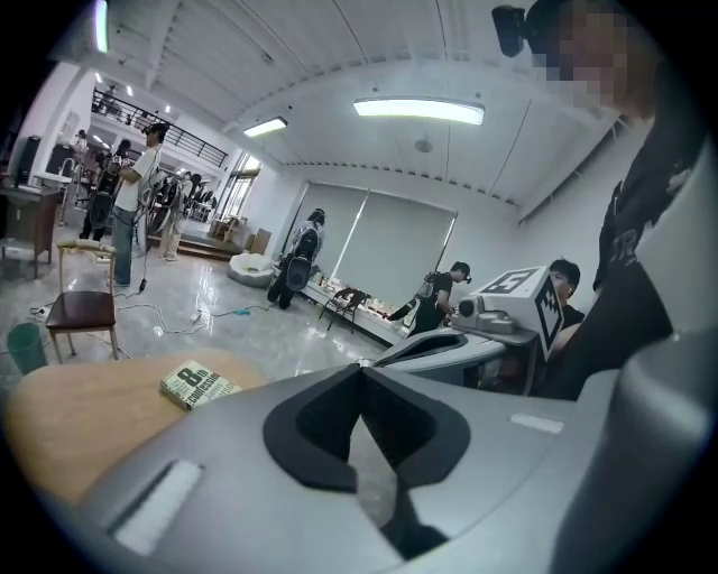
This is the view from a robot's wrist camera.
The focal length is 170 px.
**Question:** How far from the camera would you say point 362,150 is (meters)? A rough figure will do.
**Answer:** ~2.56 m

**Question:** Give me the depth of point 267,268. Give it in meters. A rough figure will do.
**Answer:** ~3.17 m

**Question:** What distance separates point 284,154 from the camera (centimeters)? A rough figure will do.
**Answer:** ~340 cm

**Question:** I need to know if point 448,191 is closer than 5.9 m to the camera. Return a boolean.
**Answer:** True

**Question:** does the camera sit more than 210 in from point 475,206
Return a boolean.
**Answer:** False

